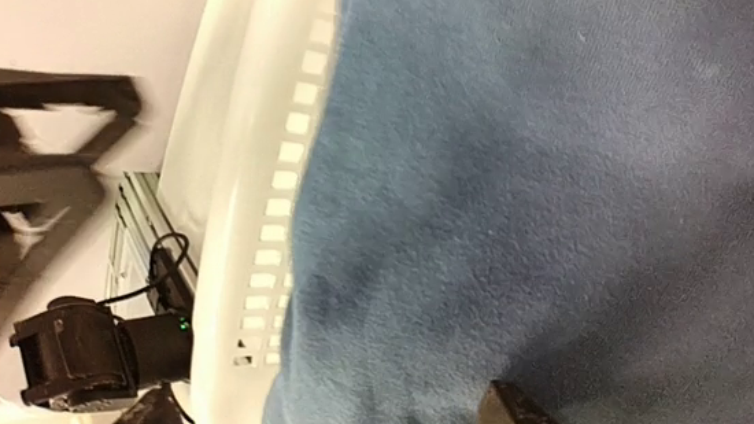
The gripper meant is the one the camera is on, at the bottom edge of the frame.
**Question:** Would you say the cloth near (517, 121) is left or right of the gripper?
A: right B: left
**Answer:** A

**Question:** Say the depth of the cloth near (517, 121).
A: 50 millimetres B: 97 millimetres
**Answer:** B

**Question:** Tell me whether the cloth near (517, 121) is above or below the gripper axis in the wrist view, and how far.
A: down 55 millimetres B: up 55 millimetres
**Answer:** B

